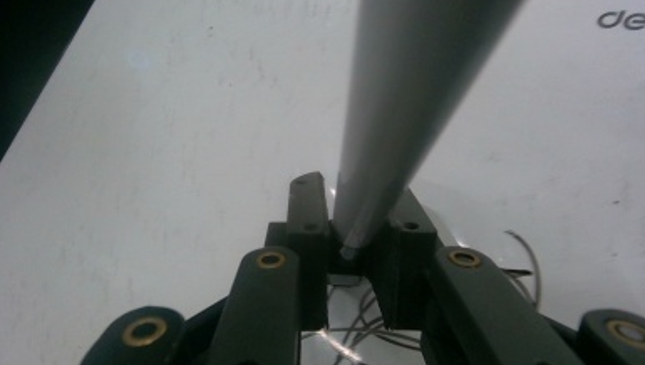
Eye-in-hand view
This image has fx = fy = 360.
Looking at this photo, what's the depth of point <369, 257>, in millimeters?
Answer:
90 millimeters.
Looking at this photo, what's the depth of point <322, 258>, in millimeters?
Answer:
78 millimeters.
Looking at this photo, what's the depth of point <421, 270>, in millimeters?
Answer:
75 millimeters.
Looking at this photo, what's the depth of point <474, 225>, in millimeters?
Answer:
103 millimeters.
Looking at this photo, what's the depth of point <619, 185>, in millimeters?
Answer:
91 millimeters.
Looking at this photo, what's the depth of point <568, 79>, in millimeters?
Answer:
104 millimeters.
